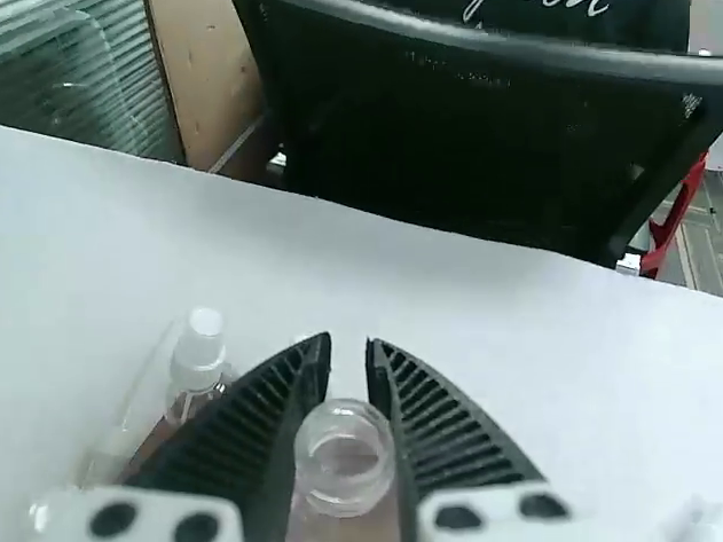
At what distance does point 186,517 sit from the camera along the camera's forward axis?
0.073 meters

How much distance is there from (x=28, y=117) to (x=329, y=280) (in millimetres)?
777

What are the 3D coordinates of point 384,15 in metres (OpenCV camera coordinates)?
(0.020, -0.222, 0.451)

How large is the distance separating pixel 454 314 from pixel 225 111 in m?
1.093

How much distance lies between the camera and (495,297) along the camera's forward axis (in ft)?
1.494

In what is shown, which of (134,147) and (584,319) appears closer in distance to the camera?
(584,319)

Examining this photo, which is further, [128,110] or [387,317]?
[128,110]

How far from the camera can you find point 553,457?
34.8cm

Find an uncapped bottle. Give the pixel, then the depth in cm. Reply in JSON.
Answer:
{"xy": [339, 461], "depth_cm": 12.0}

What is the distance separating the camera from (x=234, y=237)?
0.498m

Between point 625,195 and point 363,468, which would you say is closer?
point 363,468

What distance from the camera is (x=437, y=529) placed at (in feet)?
0.242

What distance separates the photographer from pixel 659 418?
1.220 ft

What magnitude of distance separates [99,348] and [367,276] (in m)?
0.223

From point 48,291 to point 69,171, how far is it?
0.603 ft

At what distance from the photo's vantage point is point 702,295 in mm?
469

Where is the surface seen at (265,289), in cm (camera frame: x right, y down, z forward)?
(-8.4, 1.6, 45.1)

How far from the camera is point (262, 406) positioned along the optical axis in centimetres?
10.4
